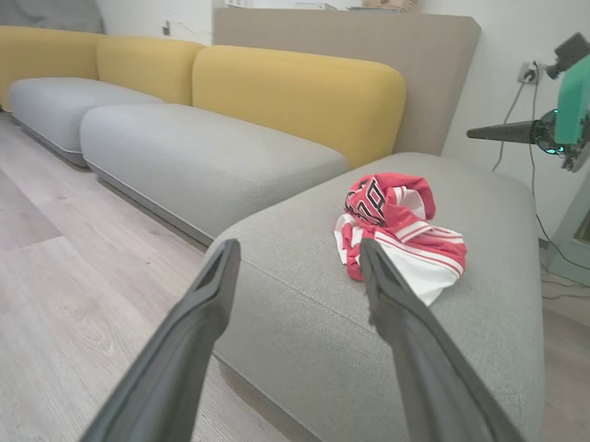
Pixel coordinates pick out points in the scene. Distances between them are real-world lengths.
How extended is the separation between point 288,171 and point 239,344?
0.52 m

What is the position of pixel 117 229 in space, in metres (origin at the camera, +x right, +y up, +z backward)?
(-0.655, -0.032, -1.131)

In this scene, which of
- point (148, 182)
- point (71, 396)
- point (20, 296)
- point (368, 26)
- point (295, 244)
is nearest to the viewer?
point (295, 244)

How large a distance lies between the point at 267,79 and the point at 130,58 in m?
1.20

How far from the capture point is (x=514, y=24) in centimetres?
113.1

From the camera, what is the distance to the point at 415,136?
130.6 centimetres

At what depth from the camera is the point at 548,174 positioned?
1.22m

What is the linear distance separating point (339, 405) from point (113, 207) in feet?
4.02

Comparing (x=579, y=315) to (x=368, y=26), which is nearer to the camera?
(x=579, y=315)

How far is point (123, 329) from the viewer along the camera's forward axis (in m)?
0.75

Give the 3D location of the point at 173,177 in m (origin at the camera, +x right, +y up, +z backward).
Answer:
(-0.398, 0.143, -0.998)

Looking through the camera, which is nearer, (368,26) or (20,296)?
(20,296)

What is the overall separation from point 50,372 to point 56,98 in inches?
56.63

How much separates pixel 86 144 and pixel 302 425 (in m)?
1.47

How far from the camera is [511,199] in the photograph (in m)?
0.86

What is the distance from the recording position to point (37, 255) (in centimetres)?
95.5

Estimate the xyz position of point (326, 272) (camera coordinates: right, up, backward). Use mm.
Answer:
(47, -79, -463)

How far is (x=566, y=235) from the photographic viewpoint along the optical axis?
1167 millimetres

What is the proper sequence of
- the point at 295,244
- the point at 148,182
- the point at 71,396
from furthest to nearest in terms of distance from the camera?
the point at 148,182 → the point at 71,396 → the point at 295,244

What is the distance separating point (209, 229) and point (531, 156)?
135.5 cm

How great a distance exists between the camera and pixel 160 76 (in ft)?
5.91

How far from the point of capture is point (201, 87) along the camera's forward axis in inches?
65.72
